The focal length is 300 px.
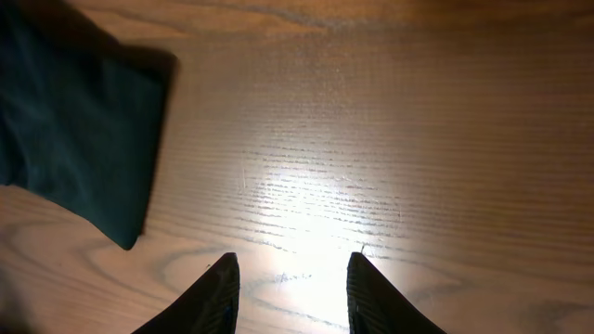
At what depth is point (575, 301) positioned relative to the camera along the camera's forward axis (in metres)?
0.207

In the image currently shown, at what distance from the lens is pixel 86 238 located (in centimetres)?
31.6

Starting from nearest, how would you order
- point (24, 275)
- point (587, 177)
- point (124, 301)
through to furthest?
point (587, 177) → point (124, 301) → point (24, 275)

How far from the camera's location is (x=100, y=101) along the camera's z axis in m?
0.245

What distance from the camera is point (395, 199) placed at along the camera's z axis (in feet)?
0.719

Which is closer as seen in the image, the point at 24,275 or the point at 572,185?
the point at 572,185

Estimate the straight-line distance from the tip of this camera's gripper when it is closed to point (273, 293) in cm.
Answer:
19.7

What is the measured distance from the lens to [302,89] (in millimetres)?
214

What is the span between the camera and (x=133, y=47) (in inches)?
9.39

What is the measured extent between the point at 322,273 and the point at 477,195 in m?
0.133

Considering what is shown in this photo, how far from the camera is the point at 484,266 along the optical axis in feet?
0.711

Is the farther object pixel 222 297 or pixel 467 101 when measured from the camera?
pixel 467 101

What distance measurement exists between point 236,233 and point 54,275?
25.4cm

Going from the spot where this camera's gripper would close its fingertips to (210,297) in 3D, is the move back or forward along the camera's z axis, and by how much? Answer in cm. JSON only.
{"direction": "back", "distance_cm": 3.0}

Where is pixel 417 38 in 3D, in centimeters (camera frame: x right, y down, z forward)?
(7.7, -7.9, 18.7)

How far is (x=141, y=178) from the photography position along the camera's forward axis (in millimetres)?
267

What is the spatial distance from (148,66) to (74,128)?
0.088 meters

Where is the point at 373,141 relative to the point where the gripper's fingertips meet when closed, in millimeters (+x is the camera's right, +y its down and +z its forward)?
(56, -52, 117)

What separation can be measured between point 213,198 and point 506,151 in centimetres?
22.0

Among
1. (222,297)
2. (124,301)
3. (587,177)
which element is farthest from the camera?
(124,301)

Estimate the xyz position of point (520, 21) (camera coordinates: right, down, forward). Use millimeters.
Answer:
(130, -83, 171)

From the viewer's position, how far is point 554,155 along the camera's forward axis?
0.185 meters

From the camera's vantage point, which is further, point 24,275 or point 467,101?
point 24,275

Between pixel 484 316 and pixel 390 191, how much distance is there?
4.84 inches

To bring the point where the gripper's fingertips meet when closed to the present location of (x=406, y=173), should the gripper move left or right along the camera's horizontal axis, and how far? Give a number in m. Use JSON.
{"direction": "right", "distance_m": 0.080}

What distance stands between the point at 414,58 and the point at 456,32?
27 millimetres

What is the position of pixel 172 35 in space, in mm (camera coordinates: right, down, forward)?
(-93, -99, 227)
